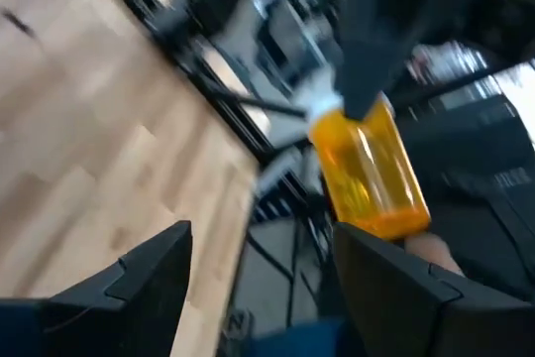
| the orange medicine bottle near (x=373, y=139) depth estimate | 7.2 inches |
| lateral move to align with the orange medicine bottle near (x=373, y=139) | 2.6 inches right |
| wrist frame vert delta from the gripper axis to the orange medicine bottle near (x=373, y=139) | 0.6 inches up |
